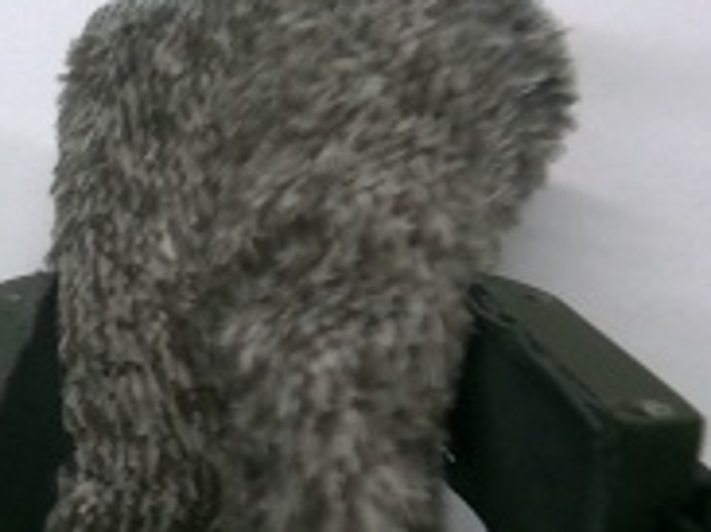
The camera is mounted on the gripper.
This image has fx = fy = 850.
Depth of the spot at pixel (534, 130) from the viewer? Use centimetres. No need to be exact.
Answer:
Approximately 12 cm
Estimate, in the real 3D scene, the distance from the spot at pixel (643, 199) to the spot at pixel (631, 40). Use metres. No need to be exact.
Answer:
Approximately 0.04 m
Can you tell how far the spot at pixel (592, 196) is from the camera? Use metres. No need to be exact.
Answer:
Approximately 0.16 m
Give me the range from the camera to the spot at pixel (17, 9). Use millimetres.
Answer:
Approximately 198 mm
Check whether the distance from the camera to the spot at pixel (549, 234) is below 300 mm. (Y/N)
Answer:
Y
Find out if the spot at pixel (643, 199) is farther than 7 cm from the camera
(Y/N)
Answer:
Y
